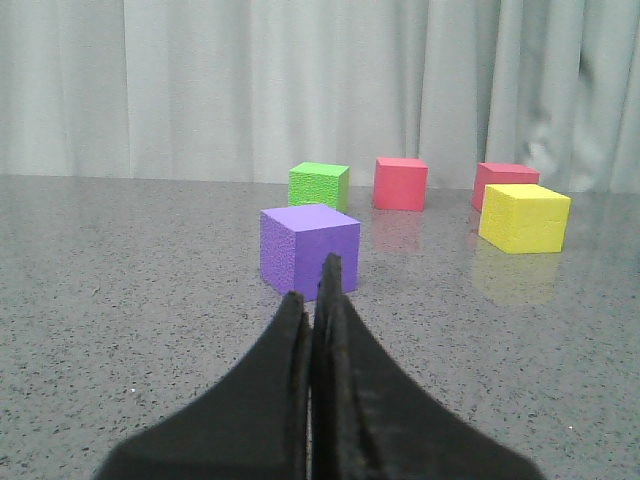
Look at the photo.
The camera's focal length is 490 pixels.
Question: Find the depth of the purple cube at pixel [308, 251]. Roughly is fine.
Answer: About 37 cm

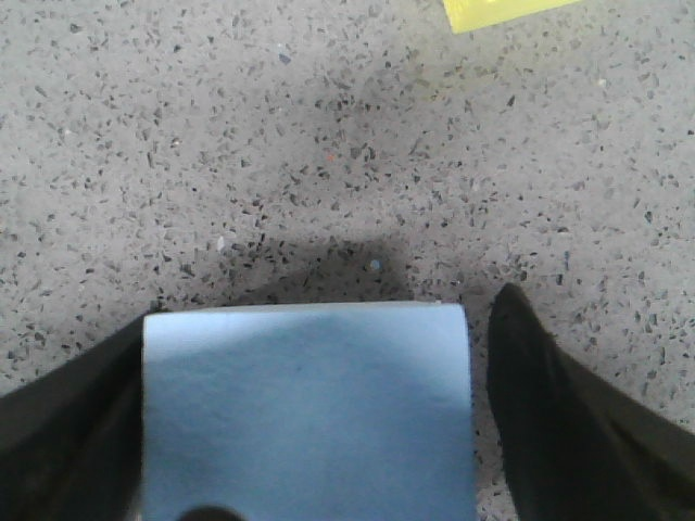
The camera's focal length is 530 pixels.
Question: Find the depth of the spot at pixel [129, 308]. Roughly is fine.
Answer: About 15 cm

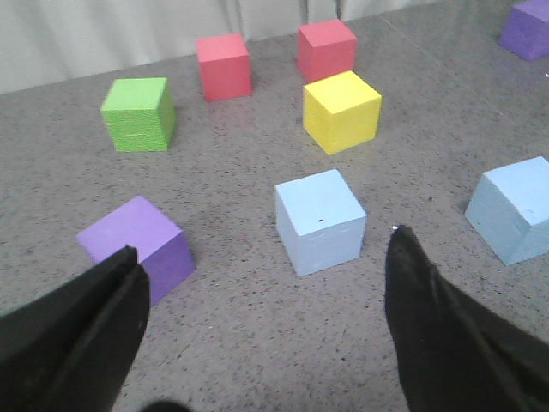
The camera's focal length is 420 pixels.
Question: Find the depth of the pebbled block at pixel [515, 208]. Roughly is fine.
Answer: About 33 cm

